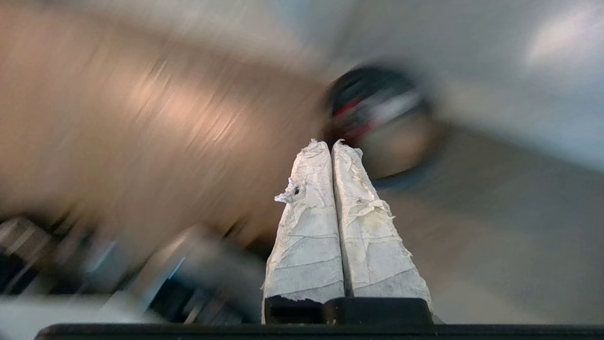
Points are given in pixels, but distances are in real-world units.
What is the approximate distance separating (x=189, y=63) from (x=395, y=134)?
78.7 cm

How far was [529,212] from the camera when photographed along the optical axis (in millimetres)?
694

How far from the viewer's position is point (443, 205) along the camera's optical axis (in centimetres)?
75.6

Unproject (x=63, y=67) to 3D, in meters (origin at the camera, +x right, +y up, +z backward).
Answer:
(-0.973, 0.413, -1.222)

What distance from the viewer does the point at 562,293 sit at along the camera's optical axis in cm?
66.4

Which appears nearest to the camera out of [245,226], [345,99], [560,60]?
[345,99]

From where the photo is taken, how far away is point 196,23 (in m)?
1.038

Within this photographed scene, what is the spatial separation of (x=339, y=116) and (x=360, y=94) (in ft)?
0.177

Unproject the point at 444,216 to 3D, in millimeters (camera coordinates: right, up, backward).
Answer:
(352, -115, -753)

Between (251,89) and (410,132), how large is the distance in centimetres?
56.3

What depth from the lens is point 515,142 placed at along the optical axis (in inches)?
28.07

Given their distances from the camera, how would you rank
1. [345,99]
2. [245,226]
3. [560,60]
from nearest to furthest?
1. [345,99]
2. [560,60]
3. [245,226]

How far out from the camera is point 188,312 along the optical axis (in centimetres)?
69.2

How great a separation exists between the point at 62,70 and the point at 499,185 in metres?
1.593

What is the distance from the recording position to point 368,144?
22.51 inches

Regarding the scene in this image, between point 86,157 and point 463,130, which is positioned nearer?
point 463,130

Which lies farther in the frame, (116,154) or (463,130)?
(116,154)

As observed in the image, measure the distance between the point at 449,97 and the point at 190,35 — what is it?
2.800 feet

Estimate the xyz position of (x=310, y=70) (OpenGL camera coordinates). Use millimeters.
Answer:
(21, 292, -895)

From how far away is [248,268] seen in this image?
0.648 m

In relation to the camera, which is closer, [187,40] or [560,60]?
[560,60]

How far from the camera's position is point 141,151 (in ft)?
3.525

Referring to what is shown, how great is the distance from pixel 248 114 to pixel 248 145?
3.86 inches
